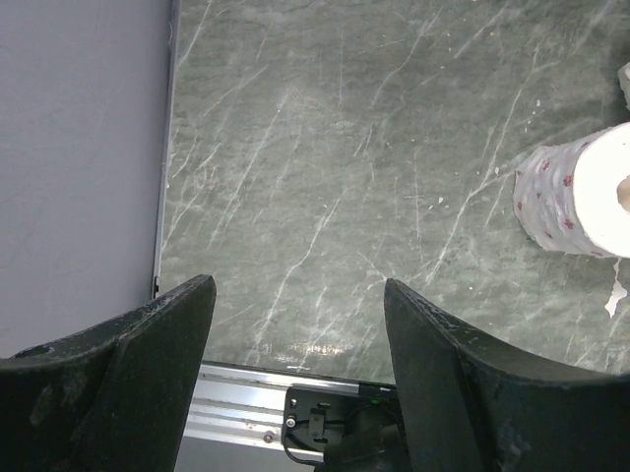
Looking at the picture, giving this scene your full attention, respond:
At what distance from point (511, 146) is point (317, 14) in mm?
257

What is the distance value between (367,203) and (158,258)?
0.251m

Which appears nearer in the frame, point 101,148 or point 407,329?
point 407,329

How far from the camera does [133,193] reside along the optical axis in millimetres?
419

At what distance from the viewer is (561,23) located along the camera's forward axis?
403 millimetres

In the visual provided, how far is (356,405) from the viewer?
1.386 feet

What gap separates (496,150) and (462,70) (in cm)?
9.5

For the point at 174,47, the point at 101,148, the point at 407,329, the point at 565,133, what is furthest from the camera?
the point at 174,47

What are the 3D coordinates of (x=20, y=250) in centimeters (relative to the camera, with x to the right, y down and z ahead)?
(-21.6, 0.9, 28.0)

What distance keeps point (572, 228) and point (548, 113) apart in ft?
0.519

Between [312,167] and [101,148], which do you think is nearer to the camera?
[101,148]

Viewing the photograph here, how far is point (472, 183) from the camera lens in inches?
16.40

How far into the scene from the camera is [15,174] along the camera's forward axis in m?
0.269

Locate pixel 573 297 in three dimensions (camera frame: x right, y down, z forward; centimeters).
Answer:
(28.0, 6.4, 41.1)

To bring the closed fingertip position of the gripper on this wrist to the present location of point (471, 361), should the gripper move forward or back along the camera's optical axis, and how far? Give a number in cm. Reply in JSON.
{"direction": "back", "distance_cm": 7.6}

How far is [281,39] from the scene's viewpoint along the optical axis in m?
0.429

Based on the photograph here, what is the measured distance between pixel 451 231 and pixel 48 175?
1.249ft

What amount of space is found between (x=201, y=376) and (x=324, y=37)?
41.0cm

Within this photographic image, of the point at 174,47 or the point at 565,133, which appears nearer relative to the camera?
the point at 565,133

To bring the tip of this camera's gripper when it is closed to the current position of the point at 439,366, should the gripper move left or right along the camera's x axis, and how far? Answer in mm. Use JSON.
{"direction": "right", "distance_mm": 28}

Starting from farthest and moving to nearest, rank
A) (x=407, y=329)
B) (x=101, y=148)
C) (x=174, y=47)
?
(x=174, y=47)
(x=101, y=148)
(x=407, y=329)

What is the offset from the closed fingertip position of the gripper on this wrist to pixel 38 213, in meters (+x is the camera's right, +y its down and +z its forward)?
(-0.213, -0.038, 0.145)

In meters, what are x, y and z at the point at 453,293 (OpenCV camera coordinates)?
(0.153, 0.060, 0.422)

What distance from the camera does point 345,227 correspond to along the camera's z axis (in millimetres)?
430

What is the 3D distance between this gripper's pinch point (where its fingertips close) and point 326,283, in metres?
0.287

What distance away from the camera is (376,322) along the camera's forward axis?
0.431m

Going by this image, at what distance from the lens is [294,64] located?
1.406ft
